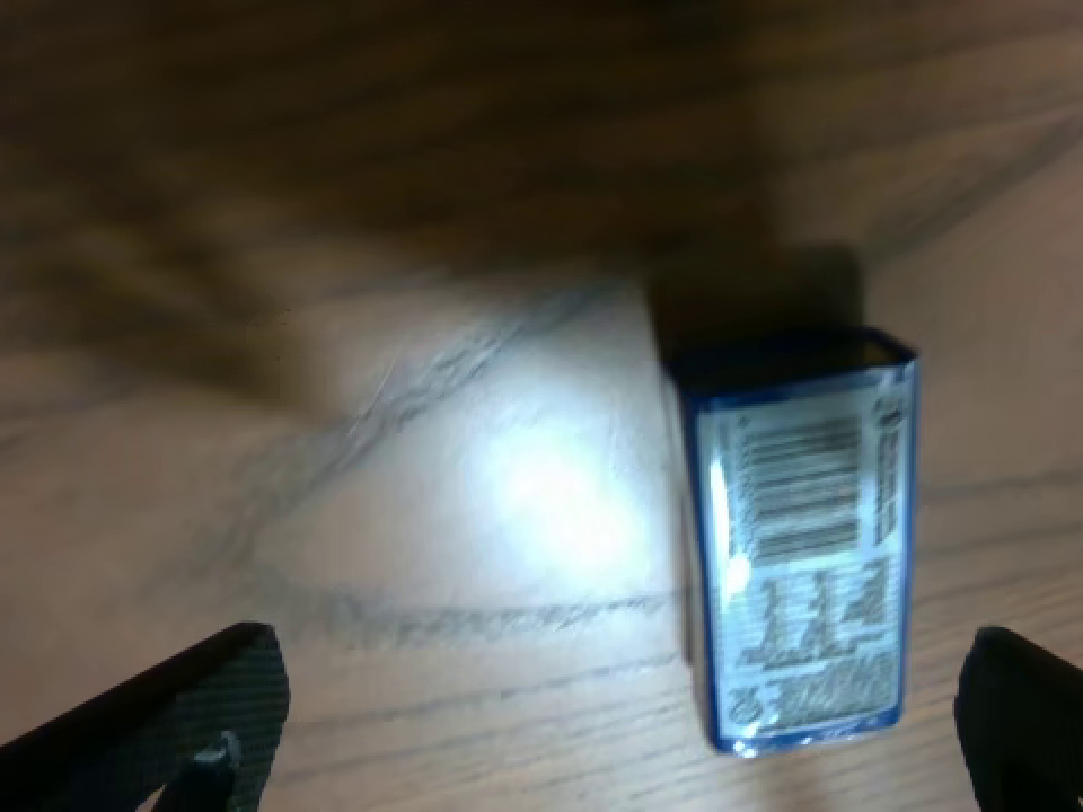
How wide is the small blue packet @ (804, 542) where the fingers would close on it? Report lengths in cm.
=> Around 3.6 cm across.
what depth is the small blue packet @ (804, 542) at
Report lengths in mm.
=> Around 121 mm.
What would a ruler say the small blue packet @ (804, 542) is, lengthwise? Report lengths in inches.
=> My estimate is 3.1 in.
